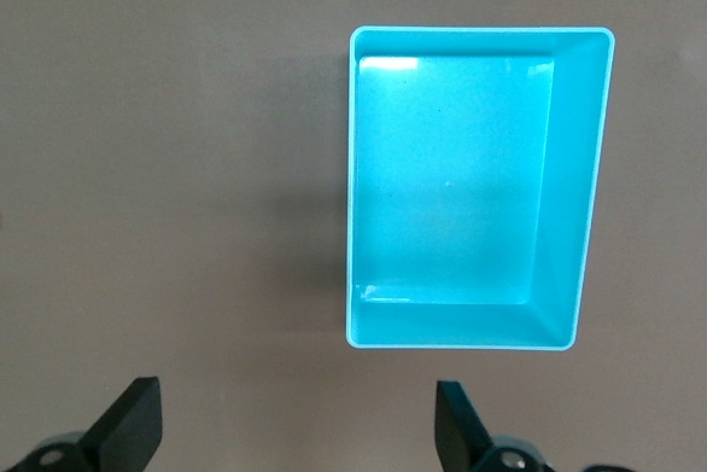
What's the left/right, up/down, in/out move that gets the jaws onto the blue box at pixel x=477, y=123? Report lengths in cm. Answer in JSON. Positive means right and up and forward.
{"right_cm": 17.8, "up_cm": 12.9, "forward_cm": 38.4}
